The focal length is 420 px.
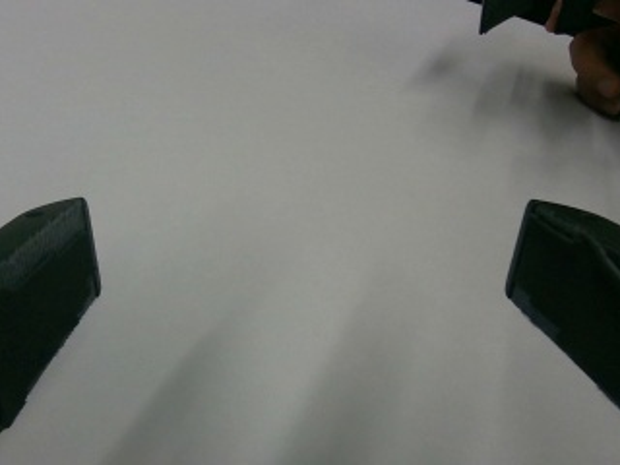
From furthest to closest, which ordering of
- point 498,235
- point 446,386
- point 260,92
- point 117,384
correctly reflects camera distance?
point 260,92 > point 498,235 > point 446,386 > point 117,384

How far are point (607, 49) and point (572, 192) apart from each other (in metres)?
0.145

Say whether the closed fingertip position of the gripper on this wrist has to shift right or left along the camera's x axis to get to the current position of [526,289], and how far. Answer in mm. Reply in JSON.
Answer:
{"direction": "right", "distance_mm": 42}

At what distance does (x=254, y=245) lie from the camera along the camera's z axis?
6.41 inches

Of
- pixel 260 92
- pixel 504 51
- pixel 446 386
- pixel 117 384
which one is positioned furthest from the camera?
pixel 504 51

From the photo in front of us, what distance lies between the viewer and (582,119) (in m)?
0.315

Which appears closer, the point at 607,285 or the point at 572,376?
the point at 607,285

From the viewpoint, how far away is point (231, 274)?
0.495 ft

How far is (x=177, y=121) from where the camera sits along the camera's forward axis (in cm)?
20.8

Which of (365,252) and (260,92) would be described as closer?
(365,252)

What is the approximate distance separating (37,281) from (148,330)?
2.62 inches

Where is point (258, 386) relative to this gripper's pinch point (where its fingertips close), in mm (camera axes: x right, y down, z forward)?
(-15, 44, 13)

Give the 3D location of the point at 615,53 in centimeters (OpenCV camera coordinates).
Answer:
(21.1, -12.5, 31.2)

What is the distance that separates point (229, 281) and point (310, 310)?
0.030 m

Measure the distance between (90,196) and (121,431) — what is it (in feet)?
0.307

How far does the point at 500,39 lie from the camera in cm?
40.3

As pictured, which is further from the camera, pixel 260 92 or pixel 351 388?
pixel 260 92

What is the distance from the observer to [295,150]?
213mm

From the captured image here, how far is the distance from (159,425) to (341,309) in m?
0.071

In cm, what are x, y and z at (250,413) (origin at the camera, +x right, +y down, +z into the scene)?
(-1.7, 5.2, 11.9)

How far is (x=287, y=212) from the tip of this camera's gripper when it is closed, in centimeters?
7.0

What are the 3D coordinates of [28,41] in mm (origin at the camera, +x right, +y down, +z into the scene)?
(-163, -111, 228)

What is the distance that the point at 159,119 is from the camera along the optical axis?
206mm

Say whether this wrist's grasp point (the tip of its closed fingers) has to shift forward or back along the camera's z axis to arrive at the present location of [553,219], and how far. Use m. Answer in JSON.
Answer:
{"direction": "back", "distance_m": 0.032}

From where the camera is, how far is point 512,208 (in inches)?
8.64

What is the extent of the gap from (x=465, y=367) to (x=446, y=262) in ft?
0.155

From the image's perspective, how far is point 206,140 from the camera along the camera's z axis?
0.662ft
